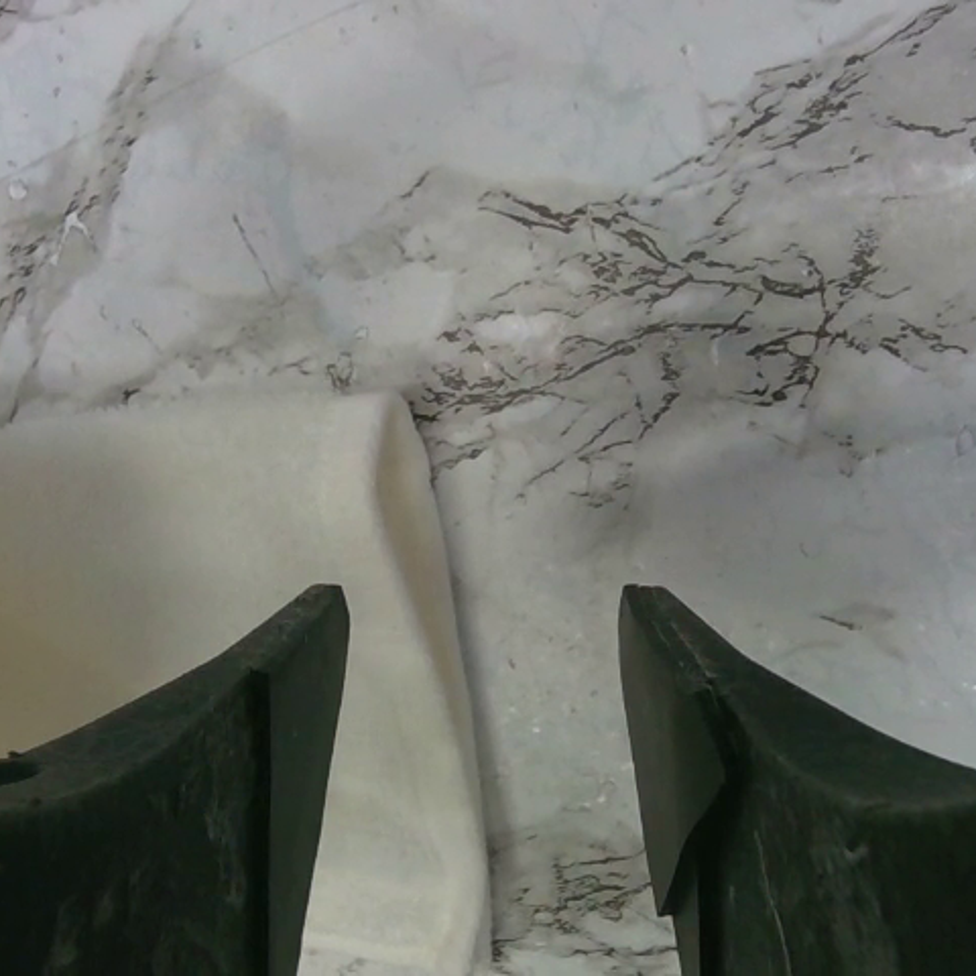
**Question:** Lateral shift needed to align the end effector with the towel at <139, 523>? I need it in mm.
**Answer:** 88 millimetres to the left

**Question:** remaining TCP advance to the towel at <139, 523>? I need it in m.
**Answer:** 0.053 metres

